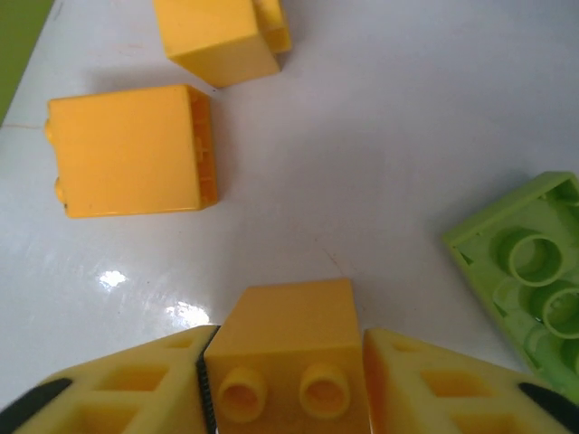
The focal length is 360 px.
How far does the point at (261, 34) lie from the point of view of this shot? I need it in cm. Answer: The point at (261, 34) sits about 7.0 cm away.
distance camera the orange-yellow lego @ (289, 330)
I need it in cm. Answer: Roughly 7.6 cm.
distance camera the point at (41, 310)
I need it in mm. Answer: 118 mm, roughly.
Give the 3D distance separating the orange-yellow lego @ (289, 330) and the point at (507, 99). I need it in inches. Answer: The distance is about 3.2 in.
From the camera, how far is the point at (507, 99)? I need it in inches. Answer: About 3.6 in.
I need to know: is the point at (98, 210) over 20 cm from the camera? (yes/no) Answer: No.
